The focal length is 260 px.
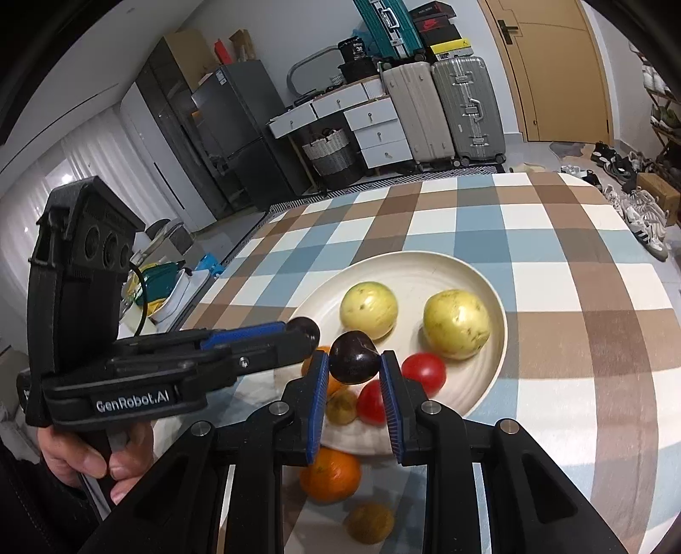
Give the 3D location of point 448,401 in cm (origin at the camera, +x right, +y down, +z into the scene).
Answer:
(6.7, 7.4, 16.4)

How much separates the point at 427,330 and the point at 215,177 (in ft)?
10.66

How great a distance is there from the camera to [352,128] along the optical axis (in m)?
1.64

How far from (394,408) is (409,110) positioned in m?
1.87

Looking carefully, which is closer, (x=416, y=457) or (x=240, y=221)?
(x=416, y=457)

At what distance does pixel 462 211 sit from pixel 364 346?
297 millimetres

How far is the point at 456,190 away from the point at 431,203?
55mm

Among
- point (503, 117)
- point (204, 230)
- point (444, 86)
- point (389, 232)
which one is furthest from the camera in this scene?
point (204, 230)

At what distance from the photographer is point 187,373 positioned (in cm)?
7.8

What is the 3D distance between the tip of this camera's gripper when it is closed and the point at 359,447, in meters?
0.07

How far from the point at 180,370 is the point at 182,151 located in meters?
3.48

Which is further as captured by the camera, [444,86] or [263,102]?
[263,102]

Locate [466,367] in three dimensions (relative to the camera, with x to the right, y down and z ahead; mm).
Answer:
(85, 54, 177)

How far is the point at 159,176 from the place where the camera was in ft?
8.76

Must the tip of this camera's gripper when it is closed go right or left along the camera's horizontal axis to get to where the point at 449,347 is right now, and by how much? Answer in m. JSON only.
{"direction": "right", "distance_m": 0.063}

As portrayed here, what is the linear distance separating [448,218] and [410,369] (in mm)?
245

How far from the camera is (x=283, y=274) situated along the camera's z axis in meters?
0.39

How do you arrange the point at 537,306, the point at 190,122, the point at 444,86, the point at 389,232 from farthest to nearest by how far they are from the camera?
the point at 190,122
the point at 444,86
the point at 389,232
the point at 537,306

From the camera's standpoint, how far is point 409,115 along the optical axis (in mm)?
1431

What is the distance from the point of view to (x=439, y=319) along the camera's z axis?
0.17 meters

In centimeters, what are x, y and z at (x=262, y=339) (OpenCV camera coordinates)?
(-4.8, 2.3, 13.1)

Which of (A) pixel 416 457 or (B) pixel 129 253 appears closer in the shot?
(A) pixel 416 457

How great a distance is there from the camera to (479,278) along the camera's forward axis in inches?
7.98

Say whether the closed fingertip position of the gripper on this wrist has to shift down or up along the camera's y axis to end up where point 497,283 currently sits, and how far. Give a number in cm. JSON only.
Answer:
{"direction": "up", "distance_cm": 4.8}

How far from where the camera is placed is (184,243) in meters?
1.67

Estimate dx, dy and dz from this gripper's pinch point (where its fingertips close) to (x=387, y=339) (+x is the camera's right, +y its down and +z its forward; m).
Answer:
(0.029, 0.002, 0.097)

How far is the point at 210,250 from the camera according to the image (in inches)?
99.54
